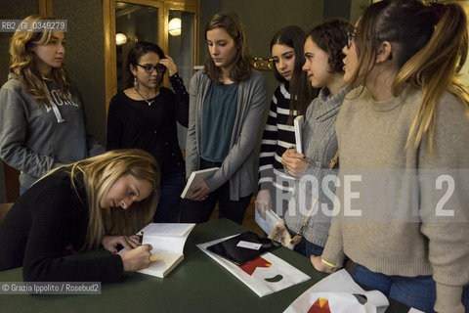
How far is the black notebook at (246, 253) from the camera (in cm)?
124.6
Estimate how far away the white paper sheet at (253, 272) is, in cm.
108.9
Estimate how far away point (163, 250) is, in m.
1.199
